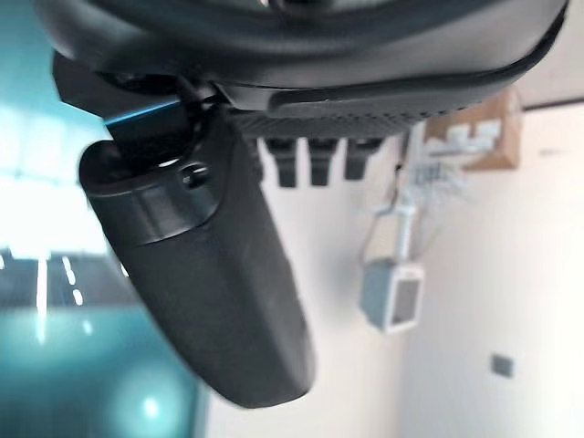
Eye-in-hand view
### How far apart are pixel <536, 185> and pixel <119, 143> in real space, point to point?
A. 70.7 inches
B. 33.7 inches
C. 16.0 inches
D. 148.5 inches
A

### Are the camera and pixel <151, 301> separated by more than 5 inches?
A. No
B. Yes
A

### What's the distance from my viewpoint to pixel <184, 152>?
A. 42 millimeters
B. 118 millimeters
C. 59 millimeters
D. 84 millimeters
C

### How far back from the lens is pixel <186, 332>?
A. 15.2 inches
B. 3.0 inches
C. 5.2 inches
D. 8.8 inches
B

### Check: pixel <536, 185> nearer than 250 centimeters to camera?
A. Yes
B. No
A

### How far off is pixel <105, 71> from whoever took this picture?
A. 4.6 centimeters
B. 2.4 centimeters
A

